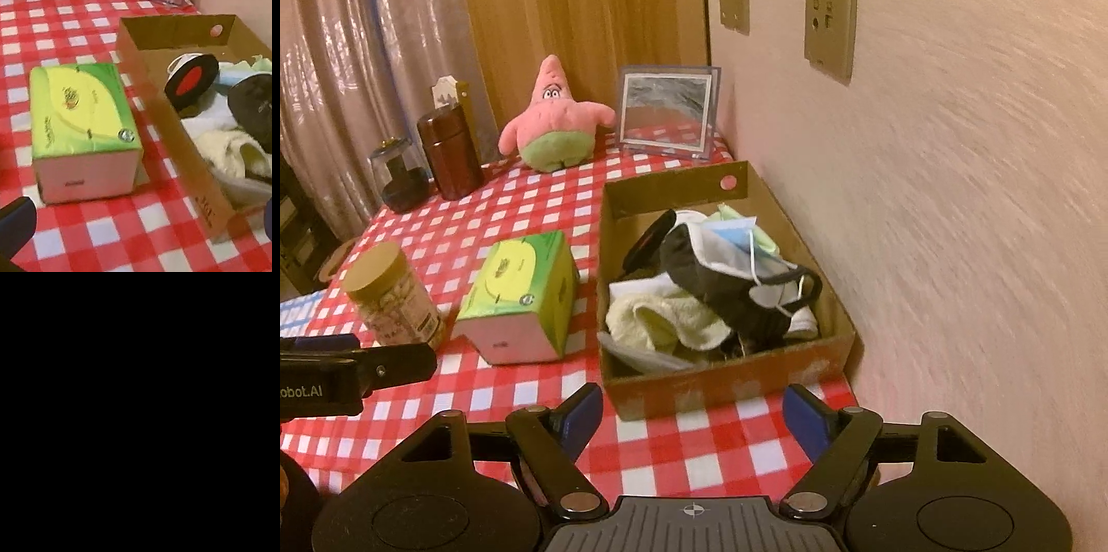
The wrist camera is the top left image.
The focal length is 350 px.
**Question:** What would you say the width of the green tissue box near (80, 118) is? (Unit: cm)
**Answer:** About 9.4 centimeters

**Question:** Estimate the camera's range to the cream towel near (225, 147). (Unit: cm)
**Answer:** About 32.7 centimeters

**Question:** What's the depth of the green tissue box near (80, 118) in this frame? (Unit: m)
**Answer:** About 0.310 meters

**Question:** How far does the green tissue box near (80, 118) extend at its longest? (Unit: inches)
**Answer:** About 5.6 inches

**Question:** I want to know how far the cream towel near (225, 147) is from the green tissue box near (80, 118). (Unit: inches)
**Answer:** About 5.5 inches

